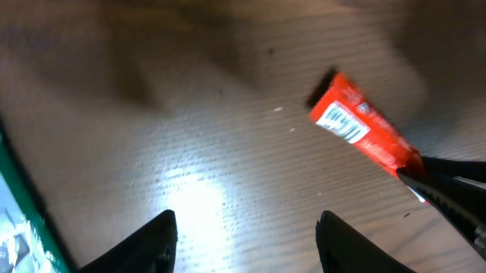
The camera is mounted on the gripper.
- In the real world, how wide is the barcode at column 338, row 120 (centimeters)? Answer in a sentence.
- A gripper closing on the barcode at column 338, row 120 needs an opening of about 1.7 centimeters.
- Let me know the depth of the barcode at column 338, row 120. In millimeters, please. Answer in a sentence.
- In this image, the depth of the barcode at column 338, row 120 is roughly 159 millimeters.
